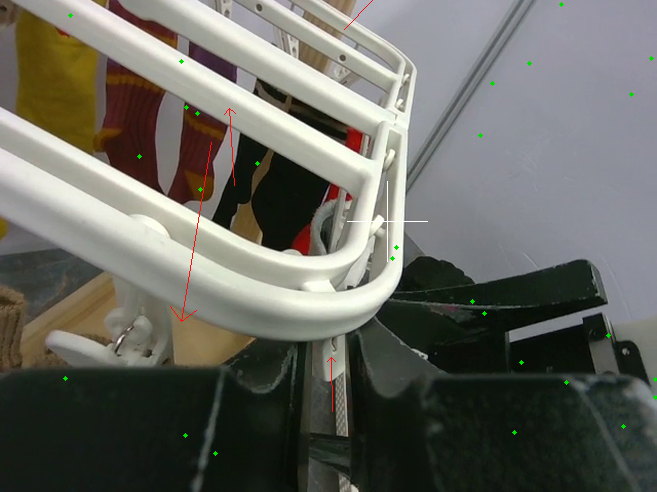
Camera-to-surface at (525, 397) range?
approx. 3.3cm
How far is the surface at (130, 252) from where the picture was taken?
approx. 8.8cm
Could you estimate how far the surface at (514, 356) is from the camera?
approx. 20.3cm
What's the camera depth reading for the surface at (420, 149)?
approx. 101.8cm
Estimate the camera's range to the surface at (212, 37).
approx. 21.8cm
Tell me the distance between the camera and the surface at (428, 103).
approx. 89.7cm
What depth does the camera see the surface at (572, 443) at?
approx. 3.1cm
